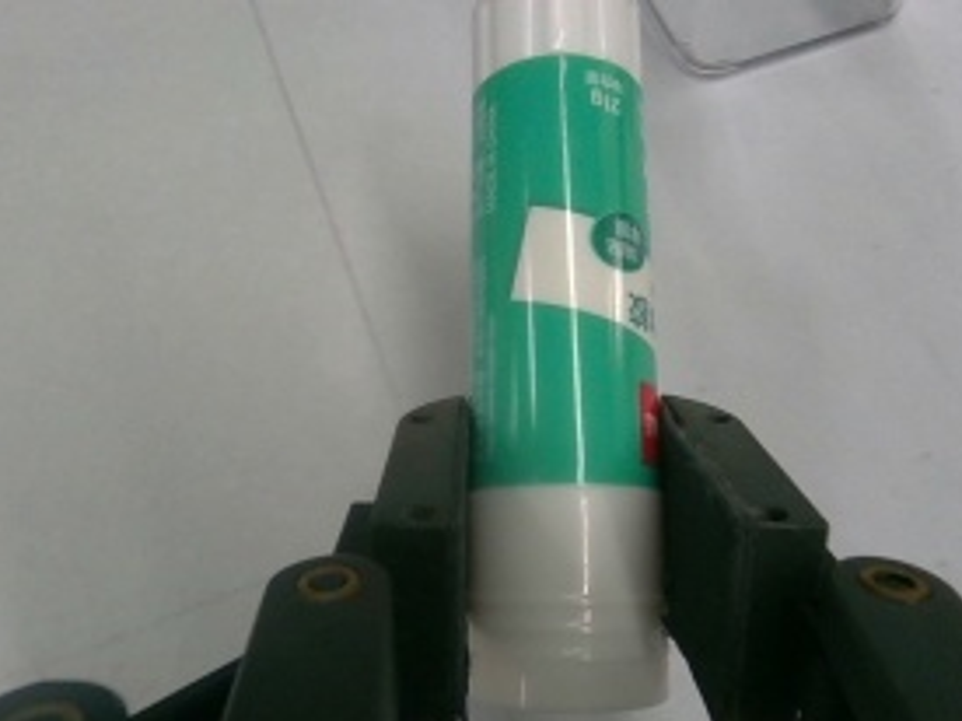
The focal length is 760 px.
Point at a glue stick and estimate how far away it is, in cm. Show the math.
Pixel: (564, 498)
Edge pixels: (474, 355), (652, 355)
Size in pixels = 652 - 474 = 178 px
Physical size ~ 2.0 cm
Depth = focal length * physical size / size in pixels = 760 * 2.0 / 178 = 8.5 cm
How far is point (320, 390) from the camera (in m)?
0.160
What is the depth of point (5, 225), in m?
0.176
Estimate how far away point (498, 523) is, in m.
0.081
